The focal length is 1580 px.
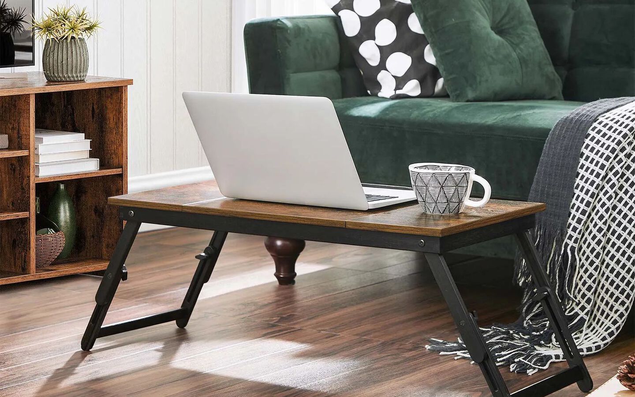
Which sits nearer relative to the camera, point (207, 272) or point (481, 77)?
point (207, 272)

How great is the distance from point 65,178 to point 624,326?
5.27 feet

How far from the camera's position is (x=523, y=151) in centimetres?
393

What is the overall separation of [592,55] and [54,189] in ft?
5.60

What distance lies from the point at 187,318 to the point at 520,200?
90cm

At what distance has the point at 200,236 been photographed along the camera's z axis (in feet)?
18.3

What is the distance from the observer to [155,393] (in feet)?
9.62

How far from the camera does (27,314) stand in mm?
3862

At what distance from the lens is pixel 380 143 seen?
14.4 feet

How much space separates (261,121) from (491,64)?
1.74 m

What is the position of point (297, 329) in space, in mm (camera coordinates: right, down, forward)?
(-46, 303, 3666)

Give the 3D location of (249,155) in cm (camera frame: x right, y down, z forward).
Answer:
(-13, -8, 300)

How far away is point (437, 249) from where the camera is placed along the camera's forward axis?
102 inches

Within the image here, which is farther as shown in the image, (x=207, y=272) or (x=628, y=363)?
(x=207, y=272)

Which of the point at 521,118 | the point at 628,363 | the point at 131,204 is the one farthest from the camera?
the point at 521,118

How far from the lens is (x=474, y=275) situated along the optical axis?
467 cm

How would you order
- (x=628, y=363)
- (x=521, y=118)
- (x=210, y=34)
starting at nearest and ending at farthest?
1. (x=628, y=363)
2. (x=521, y=118)
3. (x=210, y=34)

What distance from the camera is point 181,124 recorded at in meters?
6.03

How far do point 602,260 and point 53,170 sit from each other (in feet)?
5.29

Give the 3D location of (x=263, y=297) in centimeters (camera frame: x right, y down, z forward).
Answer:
(-14, 26, 417)

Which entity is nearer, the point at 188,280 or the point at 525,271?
the point at 525,271

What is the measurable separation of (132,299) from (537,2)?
1.78m

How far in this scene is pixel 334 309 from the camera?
13.0 feet
